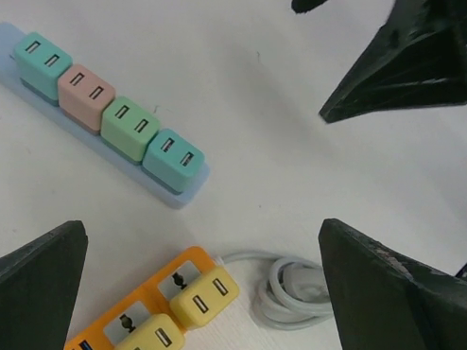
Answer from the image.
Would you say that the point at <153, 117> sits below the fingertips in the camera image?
No.

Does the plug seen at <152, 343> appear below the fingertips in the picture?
Yes.

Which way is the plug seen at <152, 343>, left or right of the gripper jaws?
The plug seen at <152, 343>? left.

